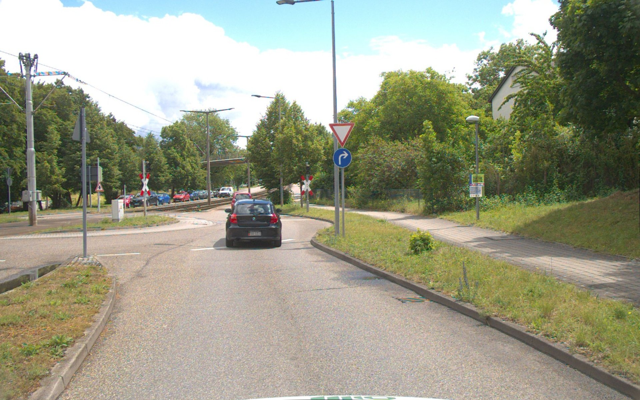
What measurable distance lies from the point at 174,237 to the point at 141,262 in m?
7.24

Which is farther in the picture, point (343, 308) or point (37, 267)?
point (37, 267)

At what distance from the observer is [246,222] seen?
15553mm

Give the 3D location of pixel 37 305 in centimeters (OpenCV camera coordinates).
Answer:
(-370, 133, 691)

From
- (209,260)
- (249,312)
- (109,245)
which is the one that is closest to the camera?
(249,312)

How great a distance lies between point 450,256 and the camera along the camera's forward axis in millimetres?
11155

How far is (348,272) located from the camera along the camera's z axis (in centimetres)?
1129

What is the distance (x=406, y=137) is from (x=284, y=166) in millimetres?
10794

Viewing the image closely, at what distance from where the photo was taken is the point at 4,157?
50.2 metres

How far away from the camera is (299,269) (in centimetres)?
1183

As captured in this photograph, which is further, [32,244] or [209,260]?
[32,244]

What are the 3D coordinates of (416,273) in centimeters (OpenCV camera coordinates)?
(168, 134, 991)

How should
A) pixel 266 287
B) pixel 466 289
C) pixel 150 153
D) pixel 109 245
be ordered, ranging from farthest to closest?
pixel 150 153
pixel 109 245
pixel 266 287
pixel 466 289

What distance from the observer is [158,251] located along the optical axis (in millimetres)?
15355

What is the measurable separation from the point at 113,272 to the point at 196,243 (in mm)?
7167

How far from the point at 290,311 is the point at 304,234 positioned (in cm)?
1405

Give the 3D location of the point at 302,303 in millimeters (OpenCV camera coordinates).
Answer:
(-337, 1521, 8079)

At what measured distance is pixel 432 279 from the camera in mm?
9086

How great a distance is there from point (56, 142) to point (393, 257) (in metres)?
46.3

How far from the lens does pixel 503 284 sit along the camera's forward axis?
8.10 meters

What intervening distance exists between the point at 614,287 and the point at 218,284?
6535mm

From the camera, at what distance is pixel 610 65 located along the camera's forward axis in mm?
14976

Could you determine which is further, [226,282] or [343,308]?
[226,282]
